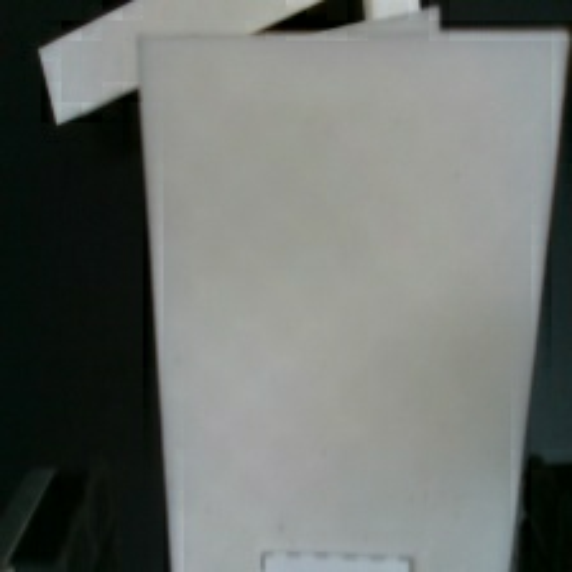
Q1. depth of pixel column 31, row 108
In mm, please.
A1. Approximately 223 mm.

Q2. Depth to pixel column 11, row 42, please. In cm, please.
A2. Approximately 21.7 cm.

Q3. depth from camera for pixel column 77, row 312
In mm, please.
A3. 244 mm, roughly.

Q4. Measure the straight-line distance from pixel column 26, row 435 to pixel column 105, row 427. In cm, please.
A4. About 5.3 cm apart.

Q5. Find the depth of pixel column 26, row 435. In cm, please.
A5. Maybe 26.0 cm.

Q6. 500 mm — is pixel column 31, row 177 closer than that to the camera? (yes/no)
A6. yes

